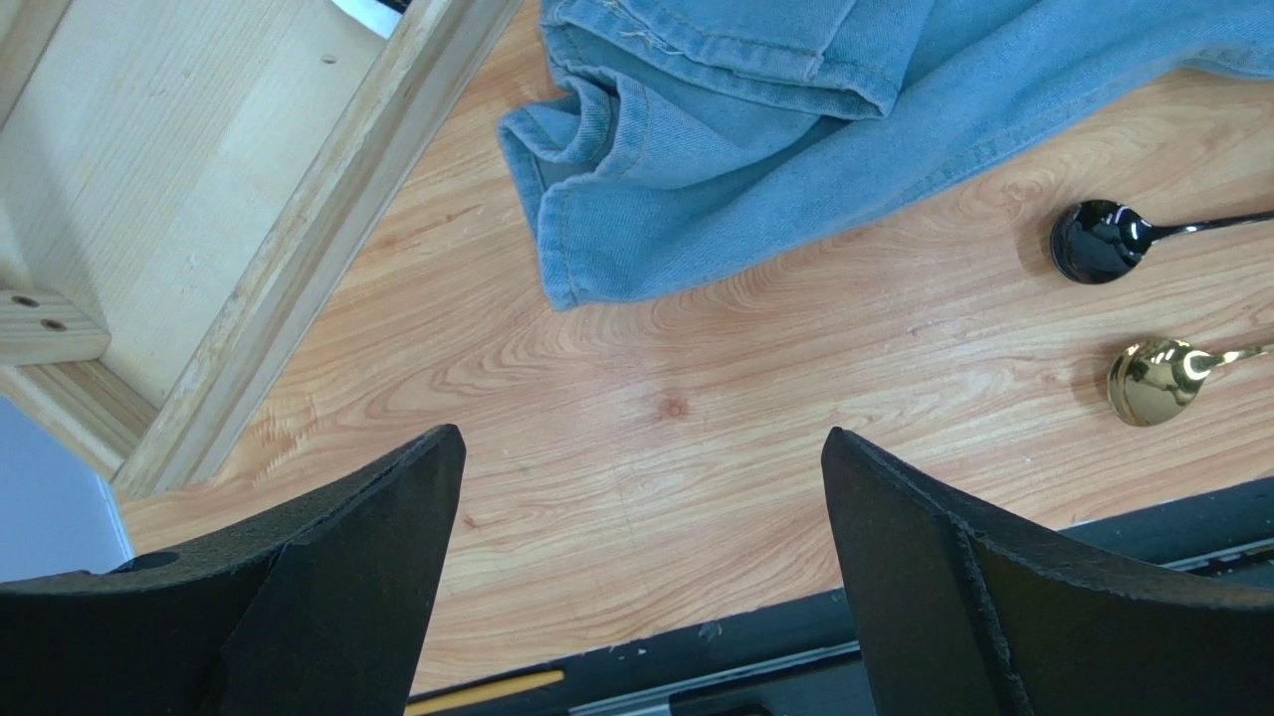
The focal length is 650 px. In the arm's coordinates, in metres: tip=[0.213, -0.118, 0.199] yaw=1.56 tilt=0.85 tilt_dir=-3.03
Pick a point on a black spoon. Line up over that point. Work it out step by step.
Black spoon: pixel (1103, 235)
Where the gripper would land: (698, 389)
Error right in the image ≈ 0.182 m
Error up in the image ≈ 0.073 m
Image right, in the arm's axes = (cos(yaw), sin(yaw)) = (cos(1.56), sin(1.56)) = (0.011, 1.000)
Image up, in the arm's axes = (-sin(yaw), cos(yaw)) = (-1.000, 0.011)
Move = error right · image right + error up · image up = 0.182 · (0.011, 1.000) + 0.073 · (-1.000, 0.011) = (-0.071, 0.183) m
New position = tip + move = (0.213, -0.118) + (-0.071, 0.183) = (0.142, 0.065) m
Length of the move = √((-0.071)² + 0.183²) = 0.196 m
Lined up before moving (within 0.02 m)? 0.196 ≥ 0.02, so no
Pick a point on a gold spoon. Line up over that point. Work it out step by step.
Gold spoon: pixel (1161, 369)
Where the gripper would land: (698, 389)
Error right in the image ≈ 0.208 m
Error up in the image ≈ 0.013 m
Image right, in the arm's axes = (cos(yaw), sin(yaw)) = (cos(1.56), sin(1.56)) = (0.011, 1.000)
Image up, in the arm's axes = (-sin(yaw), cos(yaw)) = (-1.000, 0.011)
Move = error right · image right + error up · image up = 0.208 · (0.011, 1.000) + 0.013 · (-1.000, 0.011) = (-0.011, 0.208) m
New position = tip + move = (0.213, -0.118) + (-0.011, 0.208) = (0.202, 0.090) m
Length of the move = √((-0.011)² + 0.208²) = 0.208 m
Lined up before moving (within 0.02 m)? 0.208 ≥ 0.02, so no
